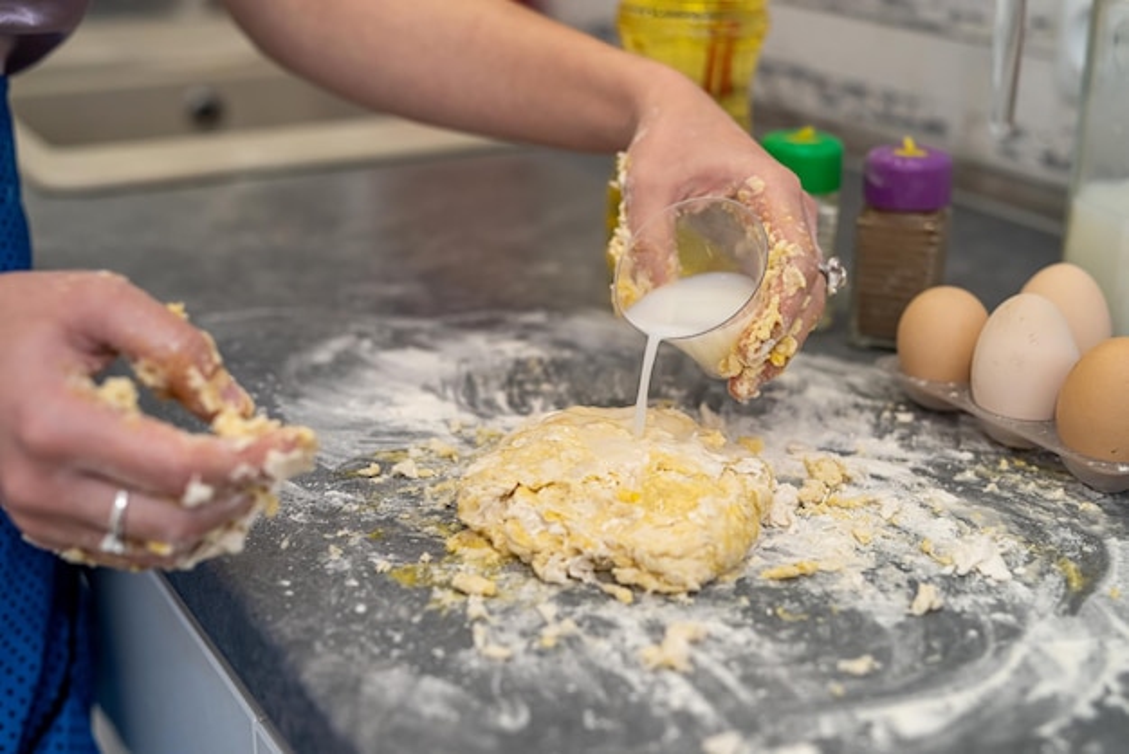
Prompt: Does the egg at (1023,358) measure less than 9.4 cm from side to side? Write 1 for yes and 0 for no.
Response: 1

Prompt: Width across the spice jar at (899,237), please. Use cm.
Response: roughly 4.7 cm

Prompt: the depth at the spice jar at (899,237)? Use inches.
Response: roughly 41.7 in

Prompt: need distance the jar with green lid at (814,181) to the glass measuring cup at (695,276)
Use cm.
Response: roughly 14.2 cm

